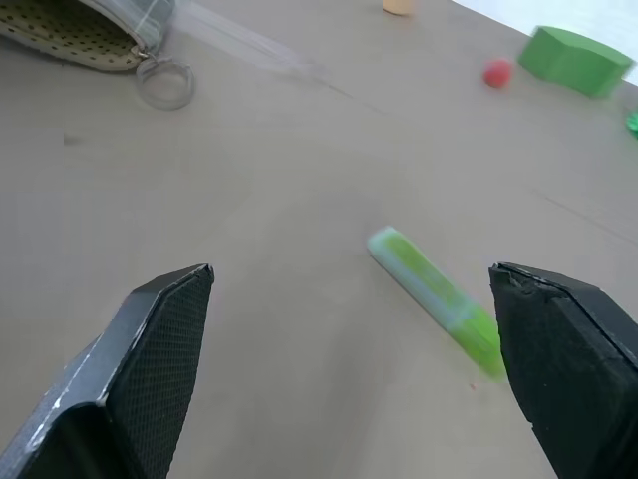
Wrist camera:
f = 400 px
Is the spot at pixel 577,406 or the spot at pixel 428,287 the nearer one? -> The spot at pixel 577,406
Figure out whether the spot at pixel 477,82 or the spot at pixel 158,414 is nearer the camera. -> The spot at pixel 158,414
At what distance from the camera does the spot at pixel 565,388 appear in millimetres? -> 68 millimeters
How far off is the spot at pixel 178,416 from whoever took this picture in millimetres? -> 76 millimeters
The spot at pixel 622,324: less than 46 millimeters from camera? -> No
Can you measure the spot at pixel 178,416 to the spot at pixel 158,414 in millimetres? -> 11 millimeters
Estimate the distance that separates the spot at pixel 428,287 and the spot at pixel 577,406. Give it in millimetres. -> 180 millimeters
